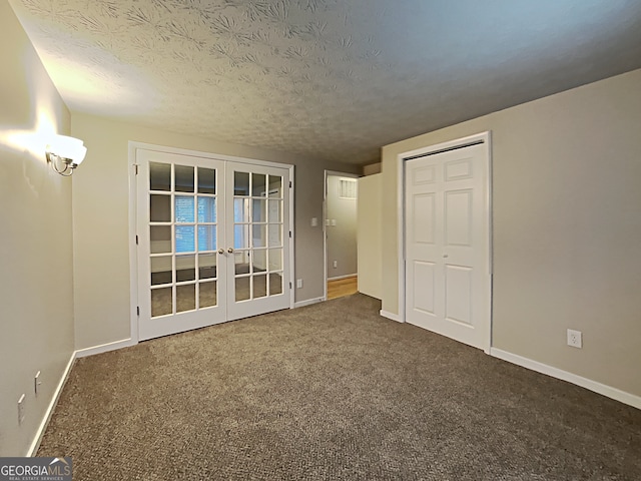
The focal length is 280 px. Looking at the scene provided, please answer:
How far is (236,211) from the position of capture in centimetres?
362

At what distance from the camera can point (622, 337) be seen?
6.60ft

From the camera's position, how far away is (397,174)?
356cm

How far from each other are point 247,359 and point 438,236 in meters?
2.36

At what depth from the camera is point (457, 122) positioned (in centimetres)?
291

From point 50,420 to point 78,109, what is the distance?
248 cm

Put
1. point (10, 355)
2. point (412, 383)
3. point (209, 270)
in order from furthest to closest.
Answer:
point (209, 270), point (412, 383), point (10, 355)

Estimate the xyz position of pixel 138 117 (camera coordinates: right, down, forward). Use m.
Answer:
(-1.74, -1.18, 2.72)

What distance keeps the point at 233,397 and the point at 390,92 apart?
8.44 ft

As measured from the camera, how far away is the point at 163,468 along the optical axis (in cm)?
144

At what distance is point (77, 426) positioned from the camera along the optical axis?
5.71ft

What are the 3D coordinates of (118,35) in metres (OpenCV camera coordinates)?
(-1.09, -1.11, 1.53)

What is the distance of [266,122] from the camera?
2848 millimetres

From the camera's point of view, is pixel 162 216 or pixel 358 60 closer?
pixel 358 60

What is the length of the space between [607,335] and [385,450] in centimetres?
187

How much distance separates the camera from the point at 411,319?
3512 millimetres

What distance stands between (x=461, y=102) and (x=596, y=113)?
93cm

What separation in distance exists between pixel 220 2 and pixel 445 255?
2871 millimetres

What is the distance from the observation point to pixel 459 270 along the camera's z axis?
3.02 meters

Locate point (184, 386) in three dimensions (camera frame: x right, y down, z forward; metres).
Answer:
(-1.04, 1.12, 2.19)

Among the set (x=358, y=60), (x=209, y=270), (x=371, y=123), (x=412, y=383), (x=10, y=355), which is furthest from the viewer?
(x=209, y=270)

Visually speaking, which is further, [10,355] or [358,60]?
[358,60]

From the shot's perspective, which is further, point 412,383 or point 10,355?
point 412,383
